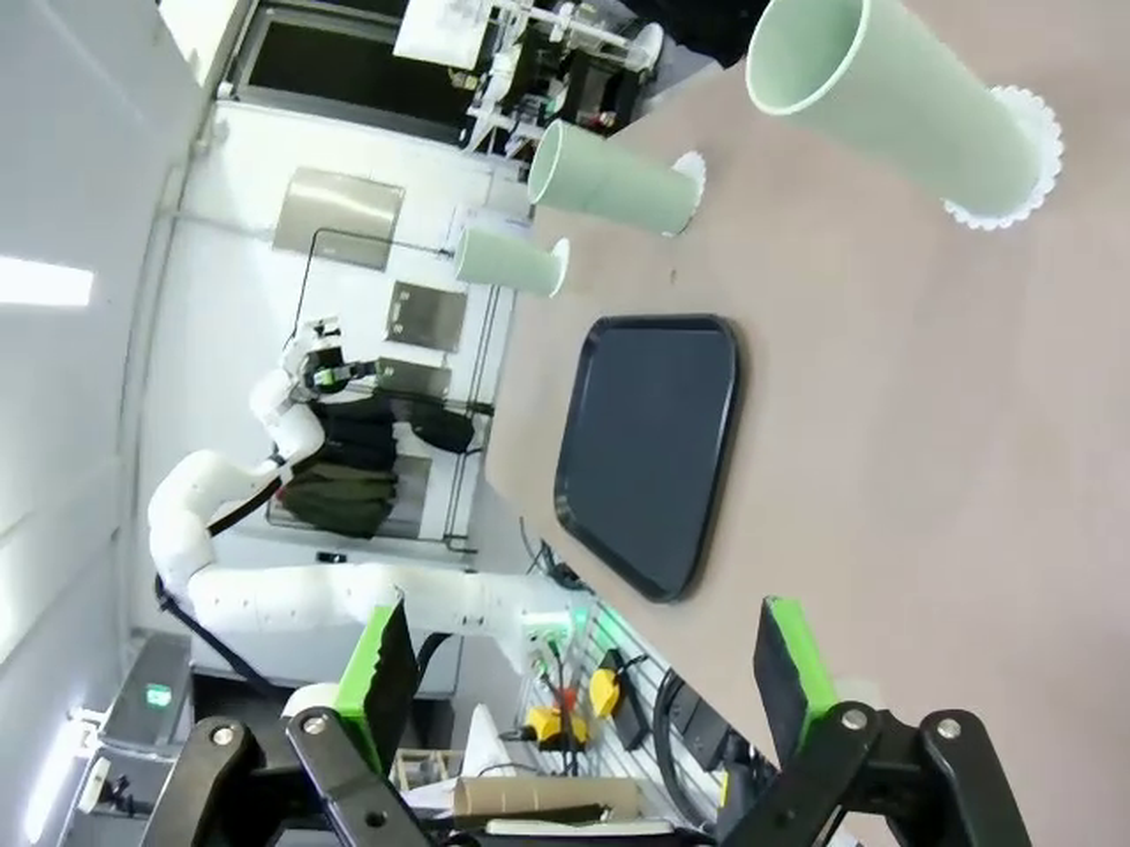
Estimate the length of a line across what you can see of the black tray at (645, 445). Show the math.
True size: about 26.4 cm
Edge pixels: (618, 573), (672, 316)
Apparent size = sqrt((672 - 618)^2 + (573 - 316)^2) = 263 px
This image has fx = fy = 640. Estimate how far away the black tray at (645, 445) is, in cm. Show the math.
Depth = focal length * true size / apparent size = 640 * 26.4 / 263 = 64.2 cm
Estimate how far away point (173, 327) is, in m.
3.826
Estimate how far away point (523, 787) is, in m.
0.749
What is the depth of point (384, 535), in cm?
448.3
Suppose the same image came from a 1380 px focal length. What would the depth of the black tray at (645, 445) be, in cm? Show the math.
Depth = focal length * true size / apparent size = 1380 * 26.4 / 263 = 138.5 cm
